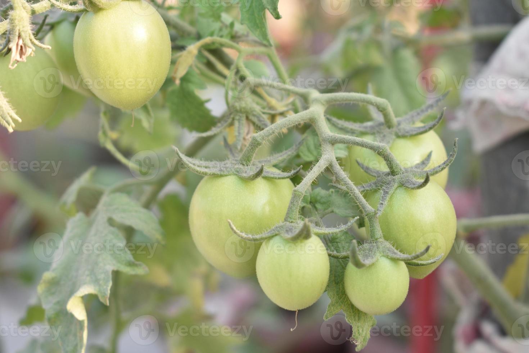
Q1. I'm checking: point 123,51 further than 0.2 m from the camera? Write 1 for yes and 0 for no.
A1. 1

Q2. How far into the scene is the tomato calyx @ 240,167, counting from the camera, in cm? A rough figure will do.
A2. That's 38 cm.

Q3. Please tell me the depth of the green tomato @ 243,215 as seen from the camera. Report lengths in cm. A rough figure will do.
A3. 37 cm from the camera.

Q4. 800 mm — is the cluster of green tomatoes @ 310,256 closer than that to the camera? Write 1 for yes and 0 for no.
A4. 1

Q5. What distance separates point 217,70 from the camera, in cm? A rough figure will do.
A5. 47 cm.

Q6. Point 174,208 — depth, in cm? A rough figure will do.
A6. It's about 56 cm away.

